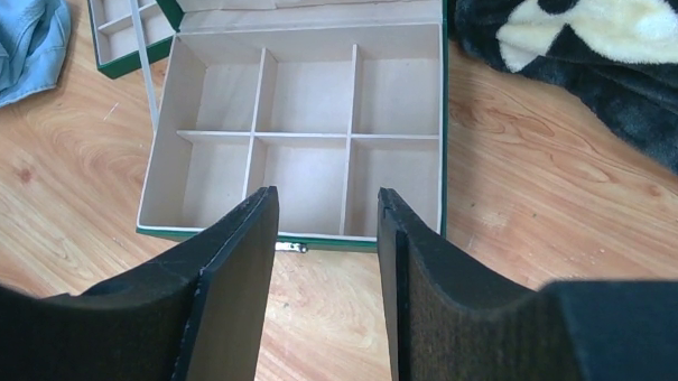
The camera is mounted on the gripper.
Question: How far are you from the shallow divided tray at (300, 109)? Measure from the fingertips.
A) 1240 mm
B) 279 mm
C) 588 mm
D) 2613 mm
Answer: B

